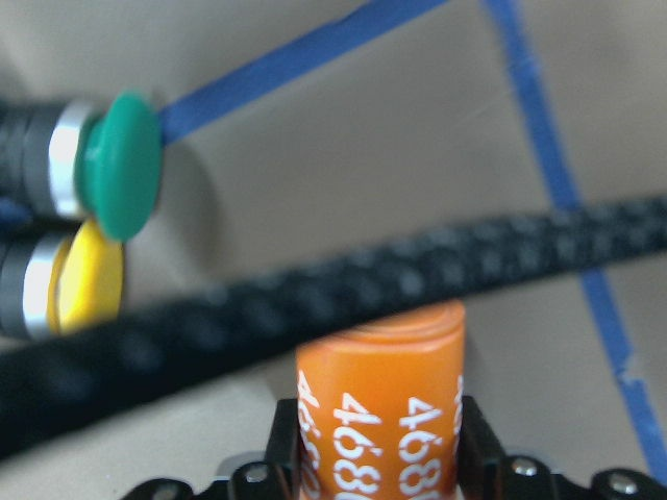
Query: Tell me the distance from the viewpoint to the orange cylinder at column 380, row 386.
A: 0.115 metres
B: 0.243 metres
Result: A
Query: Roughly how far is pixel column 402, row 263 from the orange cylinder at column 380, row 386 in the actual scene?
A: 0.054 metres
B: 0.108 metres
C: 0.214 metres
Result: A
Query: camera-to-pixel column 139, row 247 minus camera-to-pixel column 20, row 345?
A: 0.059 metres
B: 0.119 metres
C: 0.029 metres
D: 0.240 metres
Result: C
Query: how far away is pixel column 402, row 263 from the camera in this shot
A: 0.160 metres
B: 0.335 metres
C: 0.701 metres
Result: A
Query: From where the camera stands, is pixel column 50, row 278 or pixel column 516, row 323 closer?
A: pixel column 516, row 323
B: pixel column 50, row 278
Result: B
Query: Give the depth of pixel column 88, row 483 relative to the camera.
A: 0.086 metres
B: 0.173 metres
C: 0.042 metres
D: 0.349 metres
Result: B
